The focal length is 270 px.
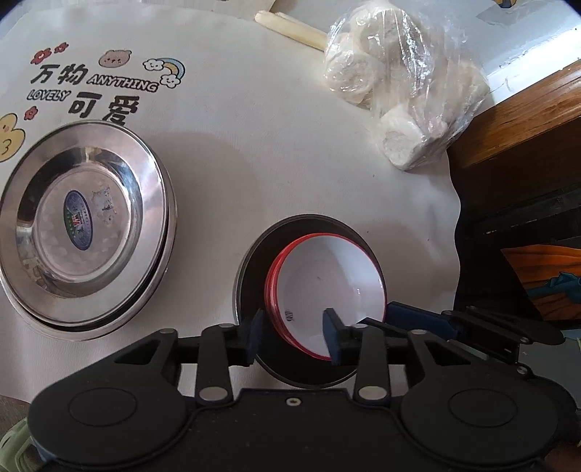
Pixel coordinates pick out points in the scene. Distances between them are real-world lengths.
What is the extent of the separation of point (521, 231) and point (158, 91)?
2.324 feet

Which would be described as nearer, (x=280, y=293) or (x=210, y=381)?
(x=210, y=381)

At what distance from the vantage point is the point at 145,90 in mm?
209

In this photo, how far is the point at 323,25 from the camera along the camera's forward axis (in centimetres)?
28.2

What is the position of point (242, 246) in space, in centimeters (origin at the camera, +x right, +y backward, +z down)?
(-4.2, -22.5, -0.3)

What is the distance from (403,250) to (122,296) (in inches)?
11.09

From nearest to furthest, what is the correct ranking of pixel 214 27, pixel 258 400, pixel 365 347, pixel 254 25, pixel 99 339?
pixel 258 400 < pixel 365 347 < pixel 99 339 < pixel 214 27 < pixel 254 25

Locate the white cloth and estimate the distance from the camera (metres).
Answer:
[272, 145], 0.253 metres

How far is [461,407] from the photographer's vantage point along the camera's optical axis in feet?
0.154

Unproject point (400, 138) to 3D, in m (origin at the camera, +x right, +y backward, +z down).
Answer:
(0.118, -0.265, -0.123)

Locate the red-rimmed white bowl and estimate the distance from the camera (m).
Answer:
[327, 287], 0.199 m

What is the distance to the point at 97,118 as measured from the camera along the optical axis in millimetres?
186

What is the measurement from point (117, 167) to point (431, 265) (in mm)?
351

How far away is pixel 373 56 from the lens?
0.232 meters

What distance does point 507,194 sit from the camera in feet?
1.326

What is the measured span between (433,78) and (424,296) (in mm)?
248

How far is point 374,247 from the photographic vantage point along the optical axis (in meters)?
0.279

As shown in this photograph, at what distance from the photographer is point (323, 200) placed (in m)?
0.264

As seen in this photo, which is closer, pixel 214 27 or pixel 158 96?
pixel 158 96

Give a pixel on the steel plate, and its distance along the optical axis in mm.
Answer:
[83,229], 166 mm

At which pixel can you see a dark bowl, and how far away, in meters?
[251, 261], 0.170 meters
